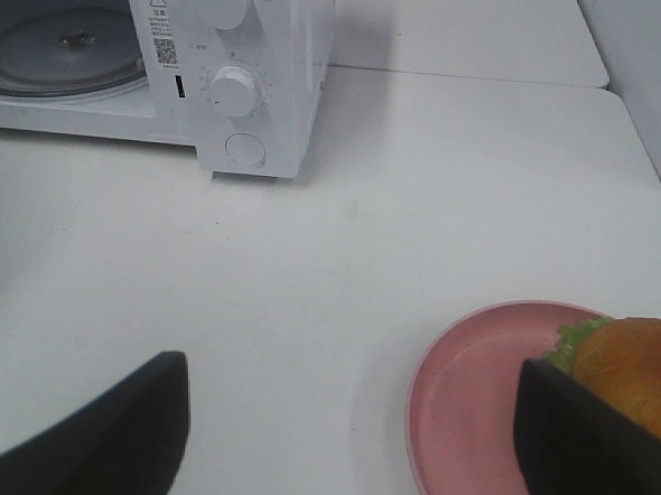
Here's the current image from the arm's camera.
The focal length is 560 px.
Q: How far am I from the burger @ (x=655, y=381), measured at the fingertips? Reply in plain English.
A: Around 22.9 cm to the burger @ (x=655, y=381).
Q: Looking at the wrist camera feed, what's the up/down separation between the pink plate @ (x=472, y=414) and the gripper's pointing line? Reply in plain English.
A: Roughly 16.5 cm down.
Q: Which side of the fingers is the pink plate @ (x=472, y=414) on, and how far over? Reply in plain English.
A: 7.9 cm to the right or so.
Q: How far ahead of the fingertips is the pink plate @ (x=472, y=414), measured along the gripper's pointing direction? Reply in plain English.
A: 20.7 cm or so.
